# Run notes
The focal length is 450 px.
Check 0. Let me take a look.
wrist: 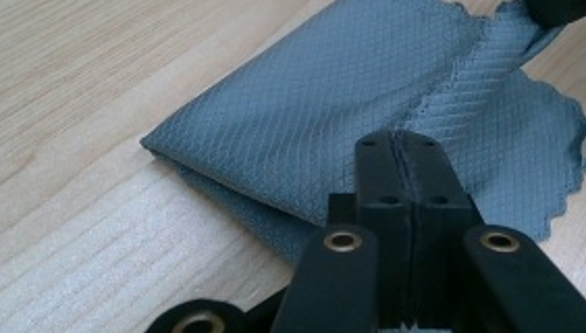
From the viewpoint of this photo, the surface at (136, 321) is 14.1 cm away.
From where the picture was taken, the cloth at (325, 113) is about 16.5 cm away.
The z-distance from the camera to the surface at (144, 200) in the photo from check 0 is 15.8 cm.
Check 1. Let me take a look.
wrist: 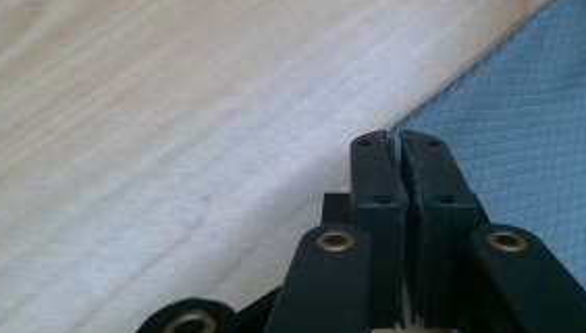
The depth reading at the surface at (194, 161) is 13.4 cm.
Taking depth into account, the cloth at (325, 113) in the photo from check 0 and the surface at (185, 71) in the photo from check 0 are 5.9 cm apart.
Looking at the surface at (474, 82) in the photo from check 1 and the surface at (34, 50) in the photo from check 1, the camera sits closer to the surface at (474, 82) in the photo from check 1.
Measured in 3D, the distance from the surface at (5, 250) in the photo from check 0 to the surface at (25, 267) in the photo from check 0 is 0.9 cm.
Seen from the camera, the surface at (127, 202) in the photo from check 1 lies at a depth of 13.1 cm.
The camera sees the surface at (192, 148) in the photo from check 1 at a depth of 13.5 cm.
